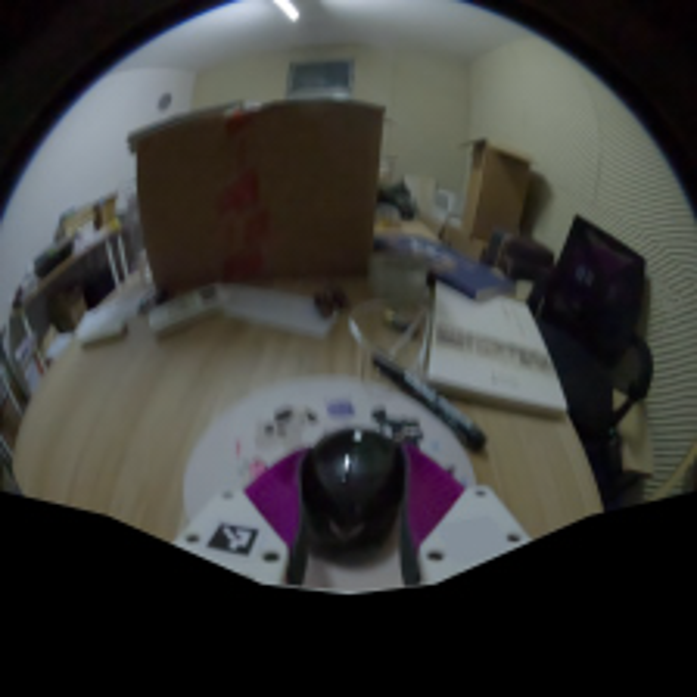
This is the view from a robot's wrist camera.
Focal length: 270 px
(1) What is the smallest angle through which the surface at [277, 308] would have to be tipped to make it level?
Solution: approx. 1°
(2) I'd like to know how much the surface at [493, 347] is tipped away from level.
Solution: approx. 1°
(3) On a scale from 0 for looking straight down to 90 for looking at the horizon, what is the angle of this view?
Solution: approx. 51°
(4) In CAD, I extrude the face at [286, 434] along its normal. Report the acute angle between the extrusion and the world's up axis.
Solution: approx. 1°
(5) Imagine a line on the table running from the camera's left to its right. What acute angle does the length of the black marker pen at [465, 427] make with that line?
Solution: approx. 52°
